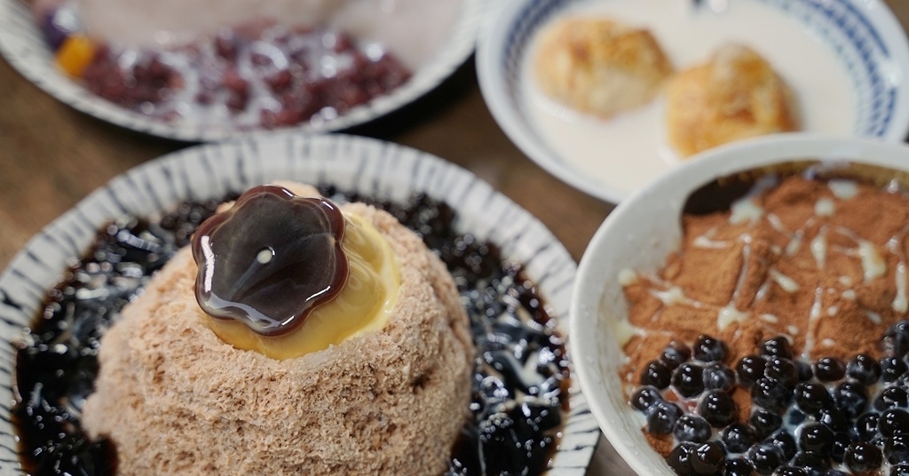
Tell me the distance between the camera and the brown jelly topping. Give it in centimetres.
Estimated at 28.7 cm.

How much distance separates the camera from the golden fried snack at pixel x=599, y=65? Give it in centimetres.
The golden fried snack at pixel x=599, y=65 sits about 40.9 cm away.

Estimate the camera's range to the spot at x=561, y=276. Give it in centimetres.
35.8 cm.

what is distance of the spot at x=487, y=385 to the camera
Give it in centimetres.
About 34.0 cm.

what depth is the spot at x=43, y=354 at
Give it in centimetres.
Roughly 33.7 cm.

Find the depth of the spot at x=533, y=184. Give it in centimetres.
Maybe 40.8 cm.

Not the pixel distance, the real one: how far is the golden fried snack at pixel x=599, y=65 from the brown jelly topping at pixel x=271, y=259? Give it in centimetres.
Approximately 17.6 cm.

